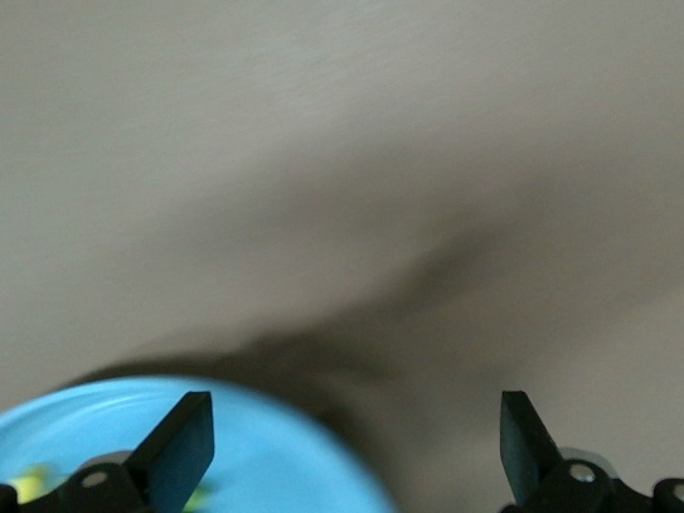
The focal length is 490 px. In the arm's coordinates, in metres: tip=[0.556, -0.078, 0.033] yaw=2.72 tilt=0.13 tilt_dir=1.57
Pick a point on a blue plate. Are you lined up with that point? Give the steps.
Blue plate: at (280, 463)
Spot straight below the gripper: (359, 343)
Offset right in the picture: about -0.035 m
Offset up in the picture: about -0.049 m
Picture right, in the arm's axes = (cos(yaw), sin(yaw)) = (cos(2.72), sin(2.72)) = (-0.912, 0.409)
Picture up, in the arm's axes = (-sin(yaw), cos(yaw)) = (-0.409, -0.912)
Move = offset right * picture right + offset up * picture up = -0.035 * (-0.912, 0.409) + (-0.049) * (-0.409, -0.912) = (0.052, 0.030) m
Goal = tip + move = (0.556, -0.078) + (0.052, 0.030) = (0.608, -0.048) m
Distance to move = sqrt(0.052^2 + 0.030^2) = 0.060 m
Lined up (within 0.02 m)? 0.060 >= 0.02, so no
